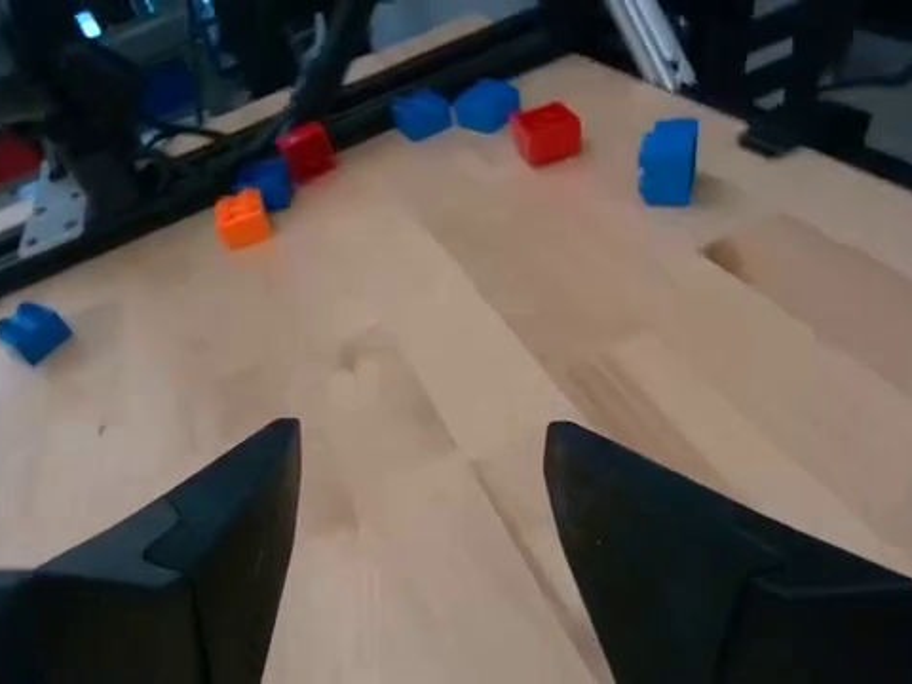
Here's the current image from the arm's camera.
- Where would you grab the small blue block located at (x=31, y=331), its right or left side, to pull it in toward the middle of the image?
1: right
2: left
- 1
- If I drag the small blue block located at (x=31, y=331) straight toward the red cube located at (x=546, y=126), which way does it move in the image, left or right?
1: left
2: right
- 2
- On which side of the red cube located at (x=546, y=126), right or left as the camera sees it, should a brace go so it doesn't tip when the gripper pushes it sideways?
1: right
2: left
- 1
